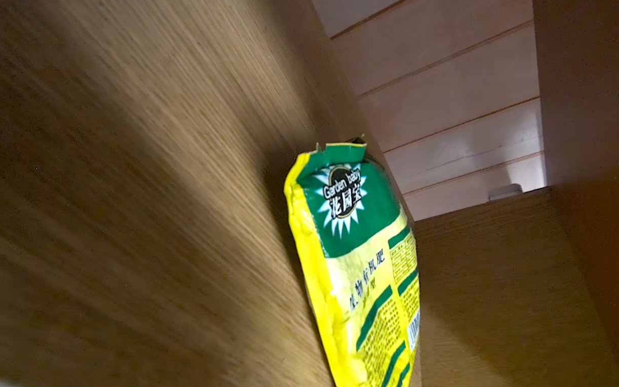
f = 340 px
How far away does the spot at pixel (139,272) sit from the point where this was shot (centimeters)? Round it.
Roughly 9 cm from the viewpoint.

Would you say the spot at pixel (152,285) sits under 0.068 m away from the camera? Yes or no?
no

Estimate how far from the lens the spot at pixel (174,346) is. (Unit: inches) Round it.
Somewhere near 4 in.

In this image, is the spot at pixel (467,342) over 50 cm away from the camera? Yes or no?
no

